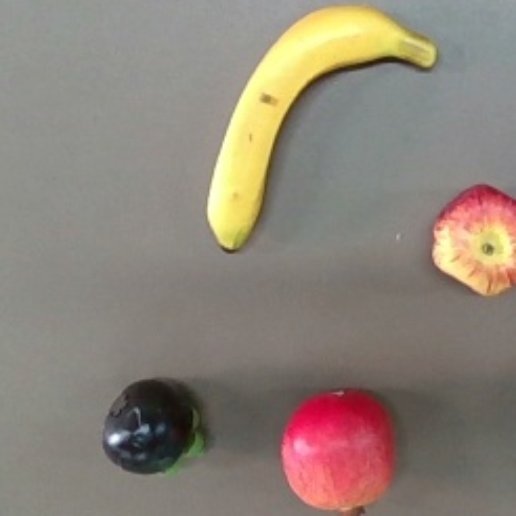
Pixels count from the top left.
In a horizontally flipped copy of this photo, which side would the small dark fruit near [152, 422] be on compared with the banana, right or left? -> right
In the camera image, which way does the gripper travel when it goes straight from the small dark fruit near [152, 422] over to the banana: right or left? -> right
